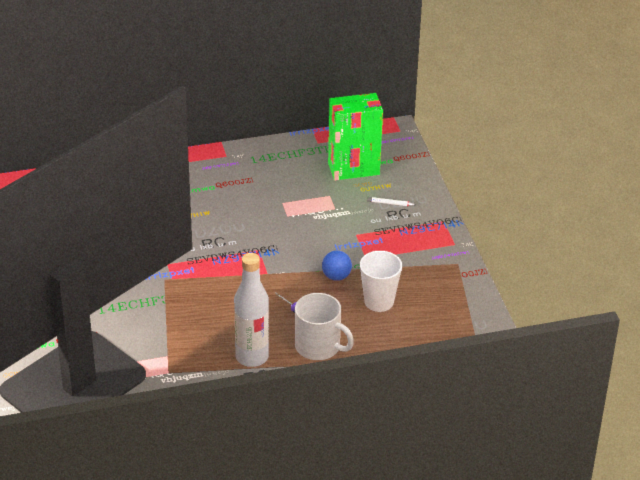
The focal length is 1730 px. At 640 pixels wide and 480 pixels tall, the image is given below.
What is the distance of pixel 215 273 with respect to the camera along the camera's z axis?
3275 mm

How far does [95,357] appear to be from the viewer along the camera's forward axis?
3.08m

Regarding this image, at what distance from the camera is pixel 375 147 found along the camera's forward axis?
346.0 centimetres

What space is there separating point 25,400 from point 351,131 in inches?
34.05

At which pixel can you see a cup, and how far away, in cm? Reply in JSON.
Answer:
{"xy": [380, 279], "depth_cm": 313.1}

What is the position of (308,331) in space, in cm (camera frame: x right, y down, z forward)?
(-2.0, 16.2, 305.9)

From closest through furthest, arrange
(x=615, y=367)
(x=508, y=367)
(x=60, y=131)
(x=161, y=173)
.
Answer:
1. (x=508, y=367)
2. (x=161, y=173)
3. (x=60, y=131)
4. (x=615, y=367)

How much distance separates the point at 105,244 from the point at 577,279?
1.94 meters

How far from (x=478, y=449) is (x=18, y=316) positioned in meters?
0.78

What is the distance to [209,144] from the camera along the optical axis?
3.58 m

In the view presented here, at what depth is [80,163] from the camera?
9.105 ft

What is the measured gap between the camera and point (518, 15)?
5.50m

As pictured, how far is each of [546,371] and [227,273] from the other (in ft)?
2.56

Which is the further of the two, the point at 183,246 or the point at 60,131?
the point at 60,131

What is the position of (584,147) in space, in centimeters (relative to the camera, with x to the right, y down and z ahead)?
(76.4, -26.7, 498.8)

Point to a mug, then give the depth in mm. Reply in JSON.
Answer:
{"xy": [319, 327], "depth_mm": 3048}

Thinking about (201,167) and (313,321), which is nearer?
(313,321)

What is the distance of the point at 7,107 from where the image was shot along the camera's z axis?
3.41 m

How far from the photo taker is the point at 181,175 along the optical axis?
2.99 meters
